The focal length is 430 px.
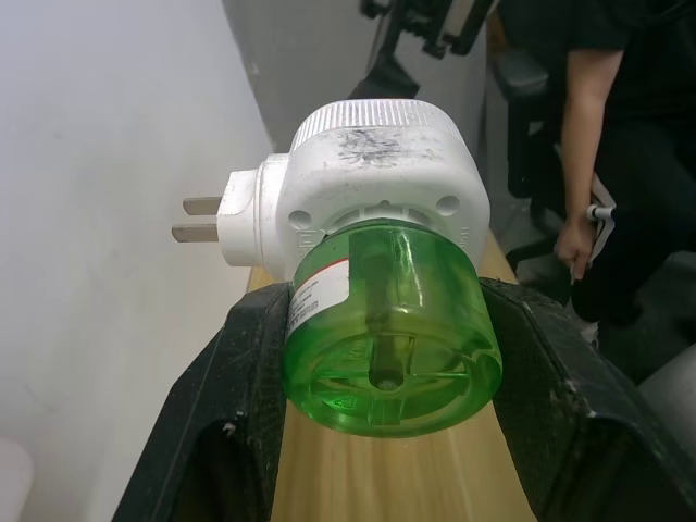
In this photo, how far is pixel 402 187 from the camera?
0.089 meters

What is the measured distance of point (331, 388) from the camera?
8.1cm

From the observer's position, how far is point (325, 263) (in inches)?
3.27

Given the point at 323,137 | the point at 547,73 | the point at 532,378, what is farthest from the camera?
the point at 547,73

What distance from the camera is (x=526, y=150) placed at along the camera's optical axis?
0.867 m

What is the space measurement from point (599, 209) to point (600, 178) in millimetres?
65

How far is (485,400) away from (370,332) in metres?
0.029

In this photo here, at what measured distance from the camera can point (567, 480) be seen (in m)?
0.062

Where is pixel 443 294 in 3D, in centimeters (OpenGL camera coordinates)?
(1.6, -0.6, -7.4)

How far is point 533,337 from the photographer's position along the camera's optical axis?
0.069 m

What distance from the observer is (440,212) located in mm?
95

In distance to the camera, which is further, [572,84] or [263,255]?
[572,84]

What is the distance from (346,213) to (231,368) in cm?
4.3

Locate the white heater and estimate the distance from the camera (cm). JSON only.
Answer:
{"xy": [375, 179], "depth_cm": 8.8}

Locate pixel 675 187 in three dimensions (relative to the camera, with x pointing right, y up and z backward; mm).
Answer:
(650, 143, -837)

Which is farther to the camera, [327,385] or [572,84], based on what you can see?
[572,84]

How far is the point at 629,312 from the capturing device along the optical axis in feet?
3.047

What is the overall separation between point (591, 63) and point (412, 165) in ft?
3.054
